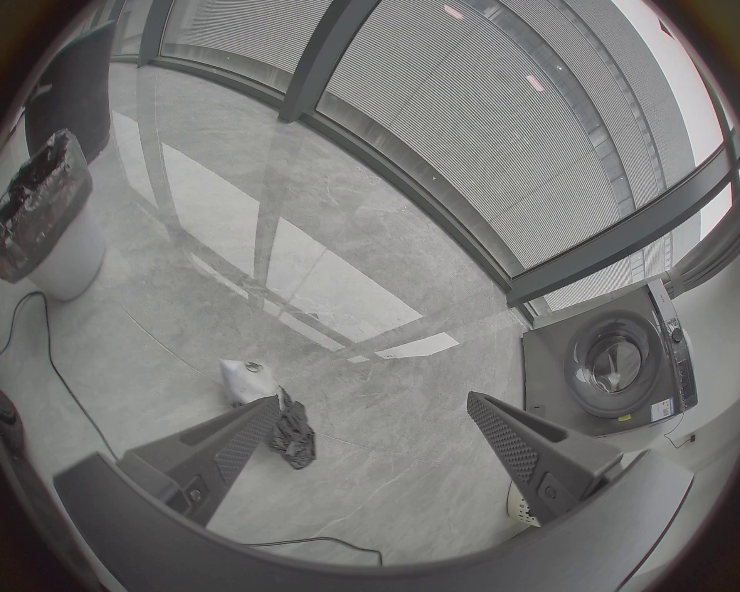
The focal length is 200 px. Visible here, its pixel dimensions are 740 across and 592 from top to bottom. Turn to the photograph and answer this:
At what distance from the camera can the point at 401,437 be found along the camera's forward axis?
39.7 centimetres

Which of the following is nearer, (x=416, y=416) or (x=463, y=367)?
(x=416, y=416)

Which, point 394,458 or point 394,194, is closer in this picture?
point 394,458

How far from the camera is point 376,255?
56.7 centimetres

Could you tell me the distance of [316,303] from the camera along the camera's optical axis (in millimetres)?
417

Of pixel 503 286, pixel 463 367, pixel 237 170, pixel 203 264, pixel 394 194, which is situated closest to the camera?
pixel 203 264

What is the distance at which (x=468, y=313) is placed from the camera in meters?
0.72

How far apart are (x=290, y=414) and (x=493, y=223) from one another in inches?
42.90

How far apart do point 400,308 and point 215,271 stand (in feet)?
1.47

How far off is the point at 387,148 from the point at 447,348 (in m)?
0.85

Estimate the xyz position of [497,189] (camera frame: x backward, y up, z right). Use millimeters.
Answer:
(-722, 480, 573)

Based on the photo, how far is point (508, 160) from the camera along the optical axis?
0.62 metres

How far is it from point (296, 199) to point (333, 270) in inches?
9.20

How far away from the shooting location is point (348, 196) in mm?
602

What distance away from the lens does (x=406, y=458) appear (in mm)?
379

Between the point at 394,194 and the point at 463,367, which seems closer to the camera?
the point at 463,367

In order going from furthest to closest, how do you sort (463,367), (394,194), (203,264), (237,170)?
(394,194) → (463,367) → (237,170) → (203,264)

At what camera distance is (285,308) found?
37.8 centimetres

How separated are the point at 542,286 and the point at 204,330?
53.41 inches

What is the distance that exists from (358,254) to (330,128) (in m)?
0.63

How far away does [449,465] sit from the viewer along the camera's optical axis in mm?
427

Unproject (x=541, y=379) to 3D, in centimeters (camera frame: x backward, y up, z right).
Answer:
(-71.4, -39.5, 82.1)

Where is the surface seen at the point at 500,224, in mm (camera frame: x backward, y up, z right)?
(-845, 357, 651)
